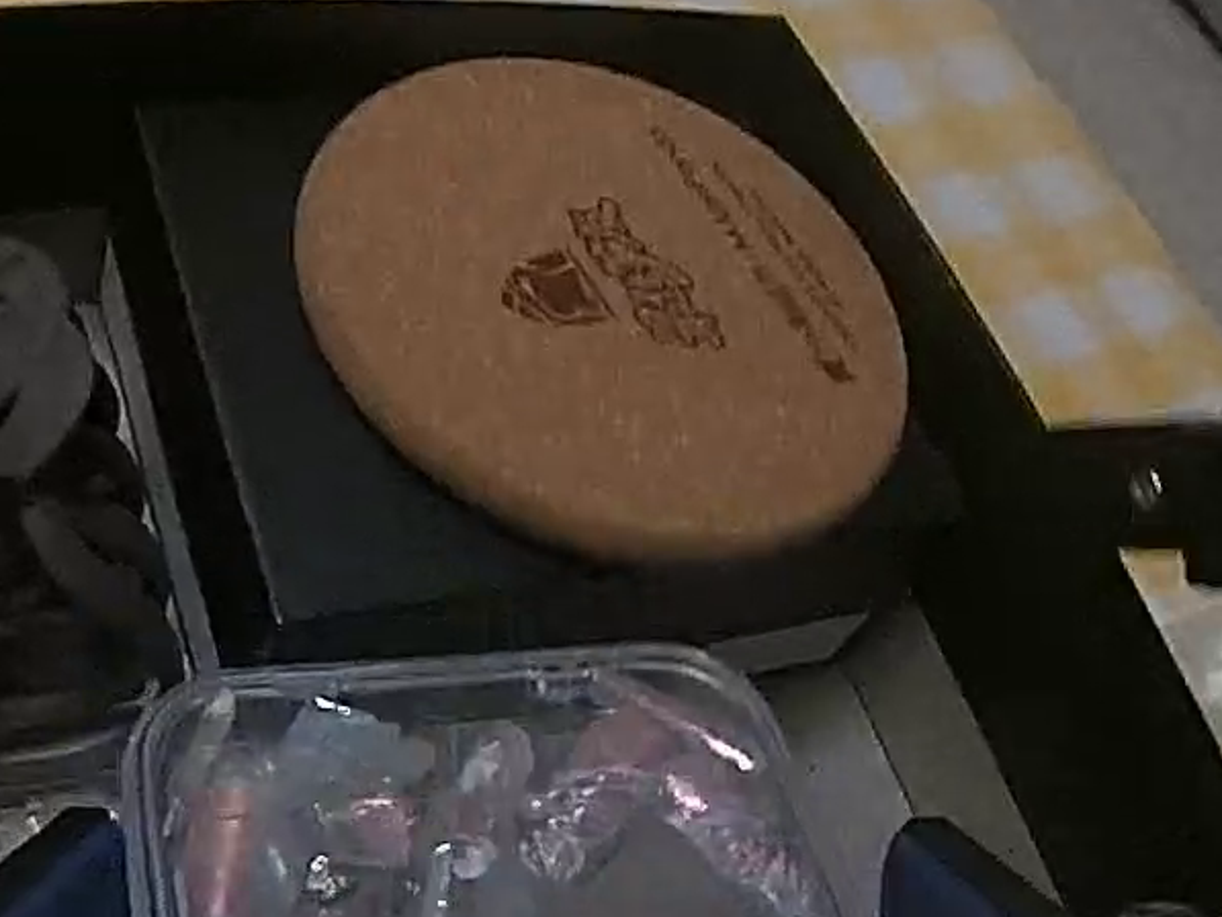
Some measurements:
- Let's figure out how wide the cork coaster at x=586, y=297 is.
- approximately 0.10 meters
